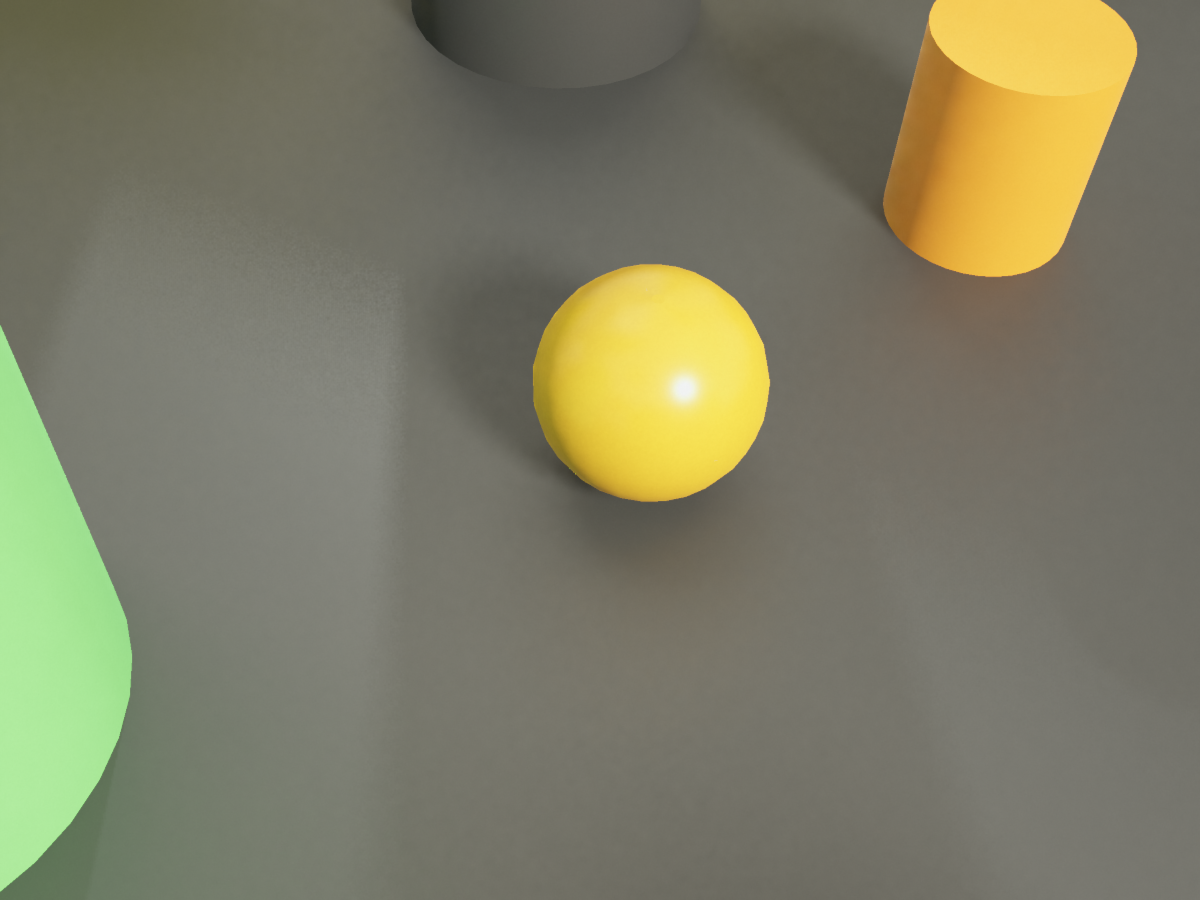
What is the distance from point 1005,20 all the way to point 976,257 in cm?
4.9

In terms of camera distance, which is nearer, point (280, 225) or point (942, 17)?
point (942, 17)

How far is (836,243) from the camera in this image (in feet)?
1.008

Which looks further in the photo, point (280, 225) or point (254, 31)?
point (254, 31)

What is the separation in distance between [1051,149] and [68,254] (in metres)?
0.207

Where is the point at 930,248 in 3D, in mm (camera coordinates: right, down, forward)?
(73, -44, 302)

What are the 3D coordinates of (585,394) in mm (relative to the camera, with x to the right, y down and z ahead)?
(-2, -9, 232)

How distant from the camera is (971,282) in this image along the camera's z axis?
301mm

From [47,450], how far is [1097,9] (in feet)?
0.726

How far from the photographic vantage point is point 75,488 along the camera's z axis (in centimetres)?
25.7

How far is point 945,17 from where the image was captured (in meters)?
0.280

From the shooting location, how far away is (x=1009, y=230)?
0.957 ft

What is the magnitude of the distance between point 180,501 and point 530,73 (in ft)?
0.469

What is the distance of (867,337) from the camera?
0.289 metres

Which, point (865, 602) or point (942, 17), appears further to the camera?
point (942, 17)

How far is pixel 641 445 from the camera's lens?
0.761 ft

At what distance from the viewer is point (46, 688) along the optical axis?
197 millimetres
